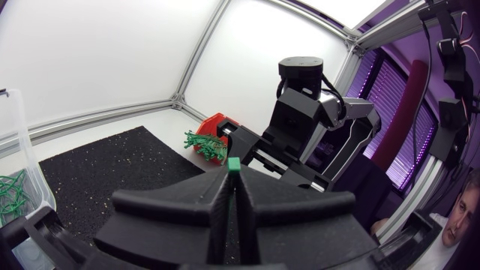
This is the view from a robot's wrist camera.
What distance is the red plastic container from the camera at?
26.7 inches.

